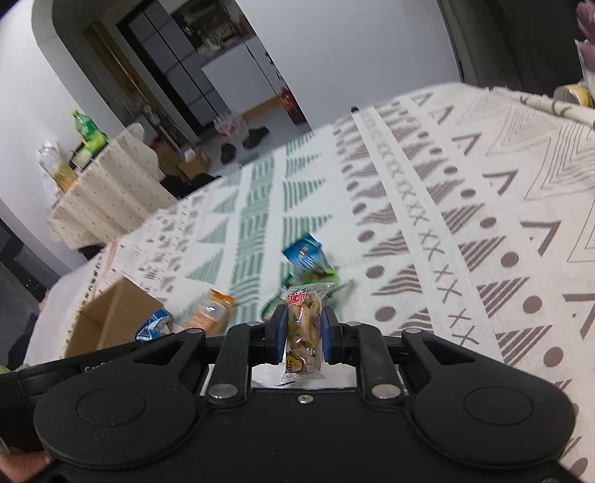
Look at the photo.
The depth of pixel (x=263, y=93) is 234.9 centimeters.
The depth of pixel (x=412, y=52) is 108.7 centimeters.
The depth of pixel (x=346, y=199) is 34.6 centimeters.
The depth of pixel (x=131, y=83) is 237.3 centimeters.
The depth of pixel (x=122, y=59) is 216.1 centimeters.
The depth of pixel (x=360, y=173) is 36.6 centimeters.
